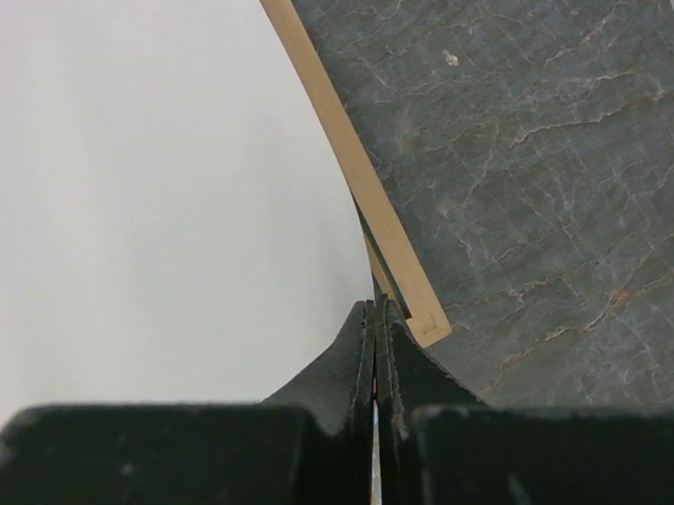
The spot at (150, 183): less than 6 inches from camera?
no
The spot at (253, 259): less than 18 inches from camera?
yes
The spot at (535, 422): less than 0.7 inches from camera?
no
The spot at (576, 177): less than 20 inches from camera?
yes
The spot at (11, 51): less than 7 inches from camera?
no
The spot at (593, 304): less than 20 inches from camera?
yes
